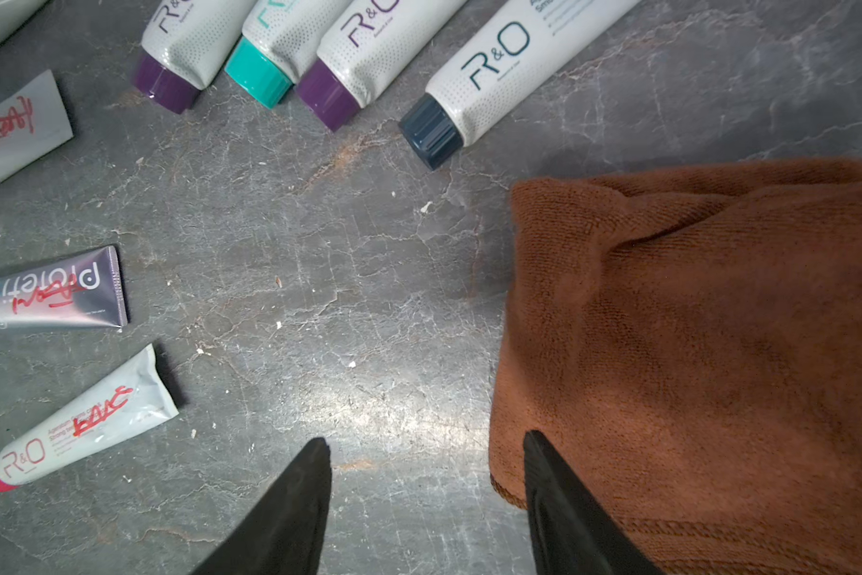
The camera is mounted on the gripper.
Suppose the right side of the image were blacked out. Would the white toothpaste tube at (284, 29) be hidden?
no

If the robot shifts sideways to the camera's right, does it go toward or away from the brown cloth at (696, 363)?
toward

